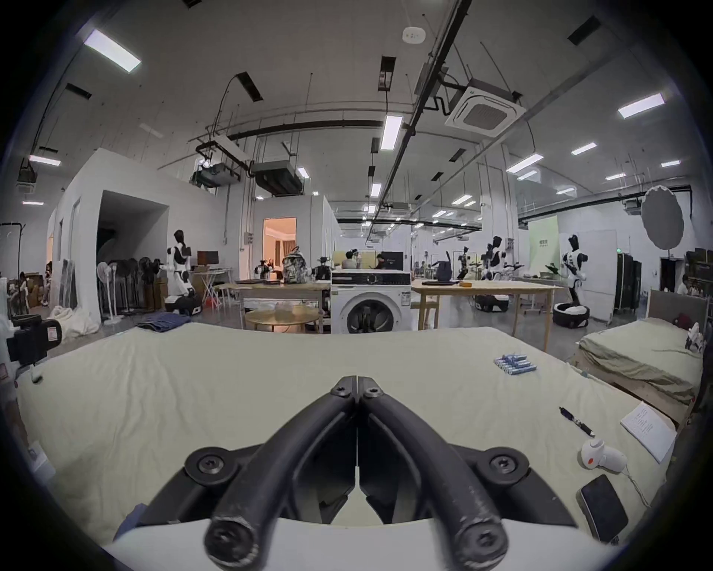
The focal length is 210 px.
(1) Guess how far the surface at (507, 227) is from the lens. I need it in feet. Return JSON.
Solution: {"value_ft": 18.0}
(2) which is deeper the surface at (170, 297) or the surface at (223, 204)
Return JSON.
Solution: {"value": "surface at (223, 204)"}
(3) how far away is the surface at (223, 204) from the surface at (507, 227)
I need it in feet. Return JSON.
Solution: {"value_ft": 29.5}
(4) Find the depth of the surface at (501, 299). I need it in feet. Return JSON.
Solution: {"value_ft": 12.0}
(5) Is the surface at (226, 322) more in the foreground than the surface at (441, 212)? Return JSON.
Solution: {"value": true}
(6) What's the distance to the surface at (366, 106) from the camera position (feet)? Return JSON.
Solution: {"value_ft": 11.7}
